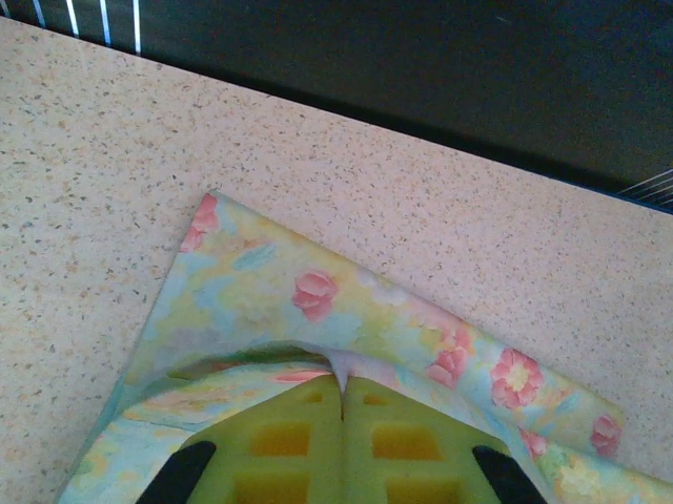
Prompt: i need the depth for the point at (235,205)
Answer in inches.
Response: 10.8 in.

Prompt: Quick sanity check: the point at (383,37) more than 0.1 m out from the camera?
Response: Yes.

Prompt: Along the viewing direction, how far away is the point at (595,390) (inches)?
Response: 14.0 in.

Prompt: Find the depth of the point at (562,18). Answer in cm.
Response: 24.9 cm.

